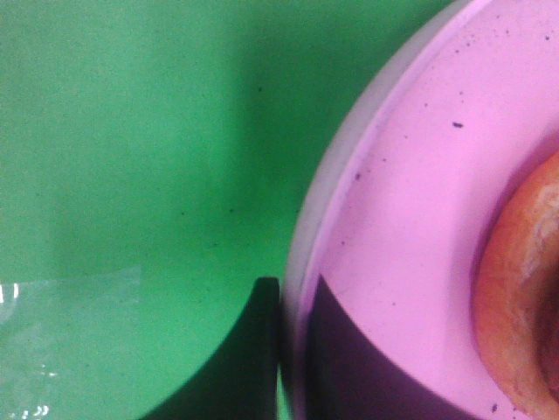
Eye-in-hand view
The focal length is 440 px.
**Question:** Compute the norm of the vector from the burger at (519, 297) to the green cloth at (132, 132). Answer in cm.
**Answer:** 13.3 cm

**Question:** How far from the spot at (450, 395) is the pink plate at (411, 201)? Answer in cm.
**Answer:** 6.8 cm

**Question:** Is the camera more than 20 cm away from the pink plate at (411, 201)?
**Answer:** no

**Question:** If I drew a straight line from the spot at (220, 276) to the spot at (540, 357), how long would it be? Answer in cm.
**Answer:** 10.8 cm

**Question:** What's the z-distance of the burger at (519, 297) from the camera? Answer in cm.
**Answer:** 13.9 cm

